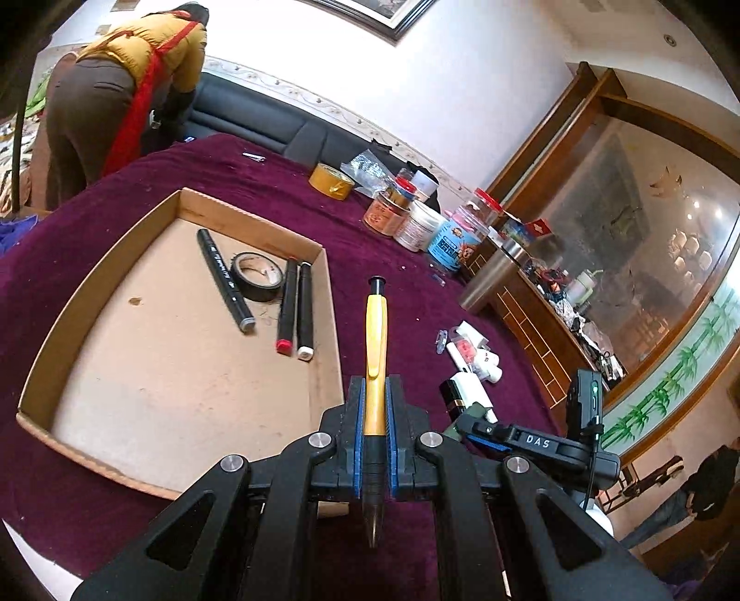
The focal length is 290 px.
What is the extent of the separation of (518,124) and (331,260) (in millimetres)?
2053

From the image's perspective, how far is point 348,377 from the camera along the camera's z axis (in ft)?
0.885

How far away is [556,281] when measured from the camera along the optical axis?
44.97 inches

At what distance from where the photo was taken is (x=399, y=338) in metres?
0.373

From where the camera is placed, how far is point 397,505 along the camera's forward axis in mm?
190

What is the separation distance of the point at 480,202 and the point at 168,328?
648 mm

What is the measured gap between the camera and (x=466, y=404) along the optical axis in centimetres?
31.8

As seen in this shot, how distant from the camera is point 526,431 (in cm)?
19.8

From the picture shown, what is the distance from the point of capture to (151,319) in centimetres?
17.6

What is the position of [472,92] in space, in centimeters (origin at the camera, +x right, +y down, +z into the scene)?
(67.4, -146.3, 137.8)

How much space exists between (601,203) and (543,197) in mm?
404

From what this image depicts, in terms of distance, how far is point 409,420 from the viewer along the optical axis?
0.289 ft

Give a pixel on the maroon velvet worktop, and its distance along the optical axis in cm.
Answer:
[231, 185], 40.2 cm

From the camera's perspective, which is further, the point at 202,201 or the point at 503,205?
the point at 503,205

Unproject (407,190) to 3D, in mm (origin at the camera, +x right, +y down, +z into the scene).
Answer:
(79, -266, 574)

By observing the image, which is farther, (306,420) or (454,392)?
(454,392)

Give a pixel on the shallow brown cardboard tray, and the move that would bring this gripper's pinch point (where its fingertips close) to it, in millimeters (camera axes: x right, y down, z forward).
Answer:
(256, 222), offset (-136, -142, 176)

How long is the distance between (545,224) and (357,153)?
3.682 ft

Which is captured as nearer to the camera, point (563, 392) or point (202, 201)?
point (202, 201)

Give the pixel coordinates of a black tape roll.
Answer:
(257, 276)
